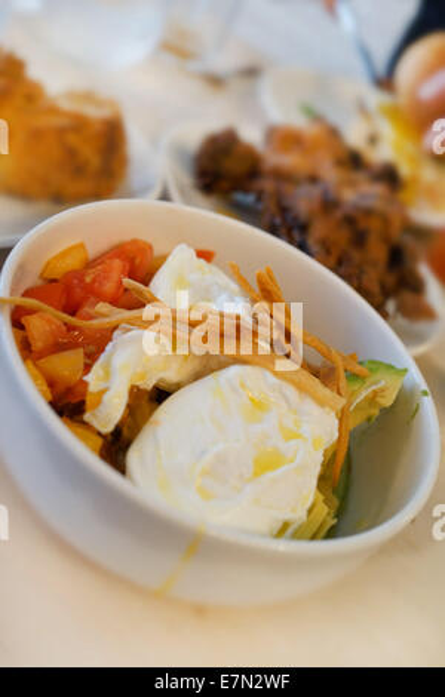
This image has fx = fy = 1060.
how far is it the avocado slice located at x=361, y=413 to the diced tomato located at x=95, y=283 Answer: 111 millimeters
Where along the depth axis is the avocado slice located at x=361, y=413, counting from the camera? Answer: 404 millimeters
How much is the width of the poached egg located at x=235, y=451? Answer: 70 millimeters
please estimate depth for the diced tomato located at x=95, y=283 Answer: 398 millimeters
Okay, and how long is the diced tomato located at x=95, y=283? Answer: 25 millimeters
